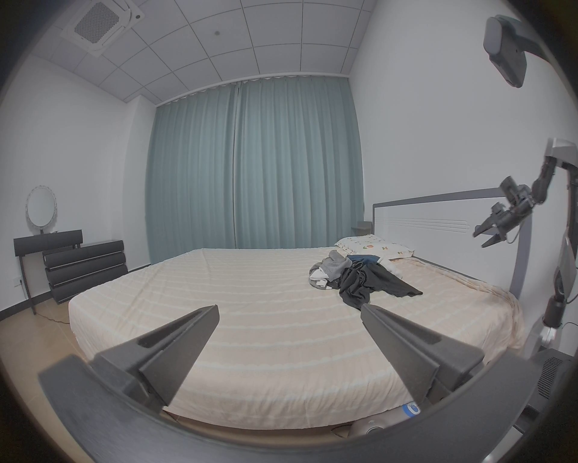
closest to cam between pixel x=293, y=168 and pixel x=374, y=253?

pixel x=374, y=253

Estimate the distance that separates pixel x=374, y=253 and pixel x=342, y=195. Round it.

approximately 1.1 m

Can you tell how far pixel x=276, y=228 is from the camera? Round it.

approximately 2.0 m

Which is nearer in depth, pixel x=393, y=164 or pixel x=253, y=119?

pixel x=393, y=164

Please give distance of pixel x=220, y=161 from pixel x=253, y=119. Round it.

approximately 0.7 m

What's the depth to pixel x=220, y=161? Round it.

approximately 1.9 m

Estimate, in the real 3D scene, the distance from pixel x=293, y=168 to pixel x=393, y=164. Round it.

approximately 1.2 m

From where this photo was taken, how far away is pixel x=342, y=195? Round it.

approximately 1.9 m

